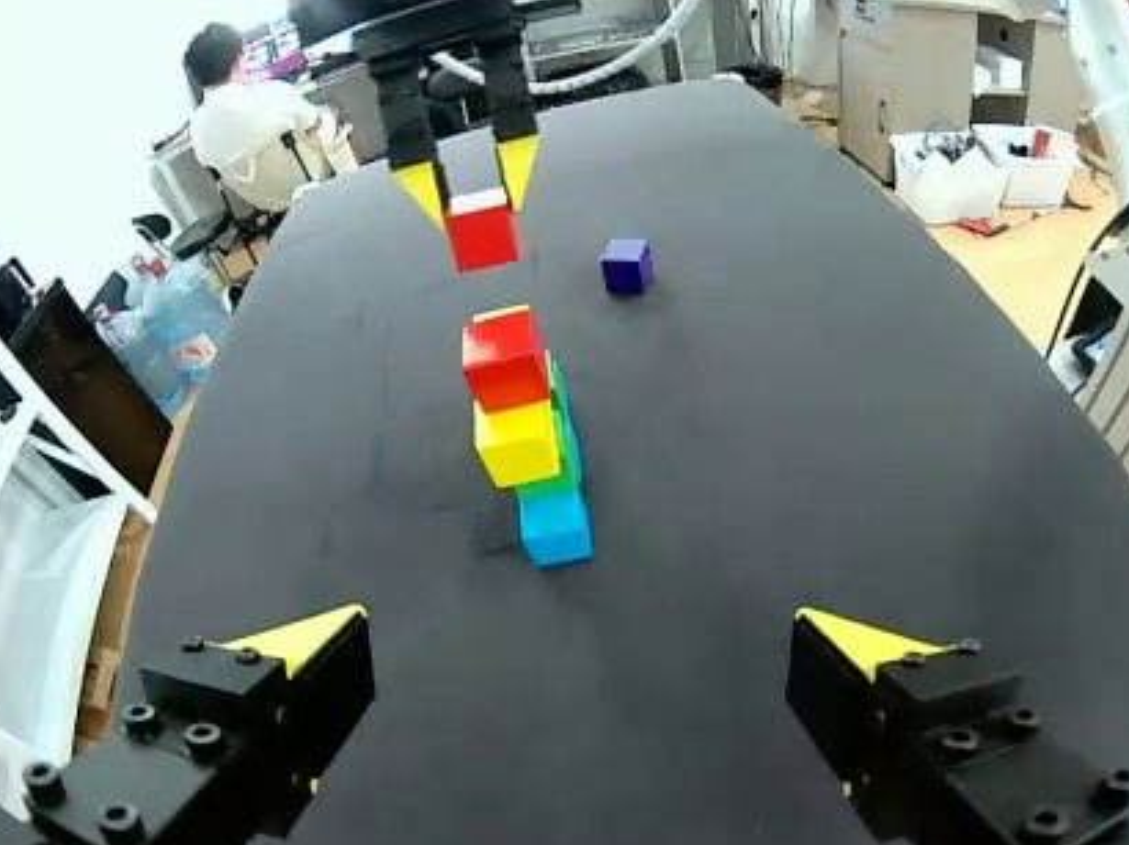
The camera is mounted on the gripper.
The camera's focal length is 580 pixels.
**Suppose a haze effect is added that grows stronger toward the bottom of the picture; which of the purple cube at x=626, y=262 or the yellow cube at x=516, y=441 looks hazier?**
The yellow cube

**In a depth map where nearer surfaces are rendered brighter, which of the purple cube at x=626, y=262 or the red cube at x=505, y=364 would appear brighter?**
The red cube

